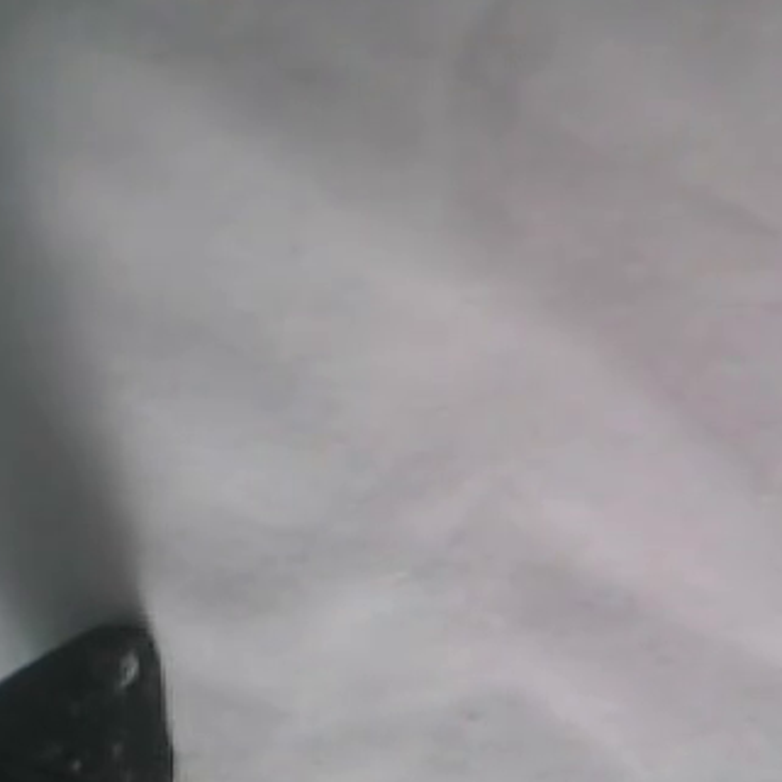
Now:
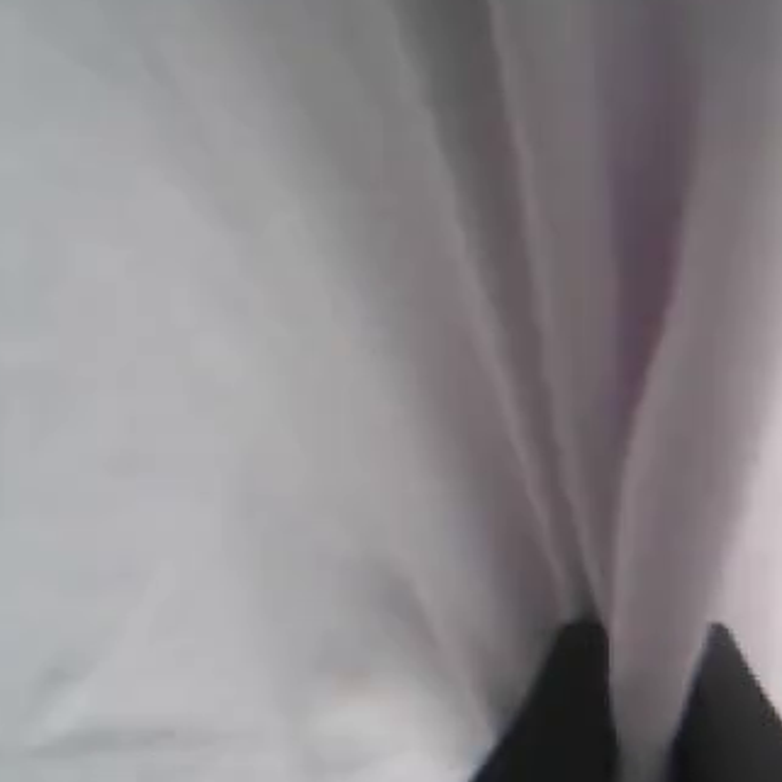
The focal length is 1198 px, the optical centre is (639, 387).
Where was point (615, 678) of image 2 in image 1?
on the gripper
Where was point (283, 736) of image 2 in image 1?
out of view
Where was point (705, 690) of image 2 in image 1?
on the gripper
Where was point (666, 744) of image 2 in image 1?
on the gripper
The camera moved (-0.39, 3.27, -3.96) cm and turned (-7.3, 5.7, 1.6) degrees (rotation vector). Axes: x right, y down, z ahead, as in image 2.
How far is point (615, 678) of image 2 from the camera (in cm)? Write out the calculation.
In image 1: it moves with the camera, so can't triangulate
Depth ~ 10.4 cm
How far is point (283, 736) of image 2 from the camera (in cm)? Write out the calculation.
In image 1: out of view, so can't triangulate
Depth ~ 18.9 cm
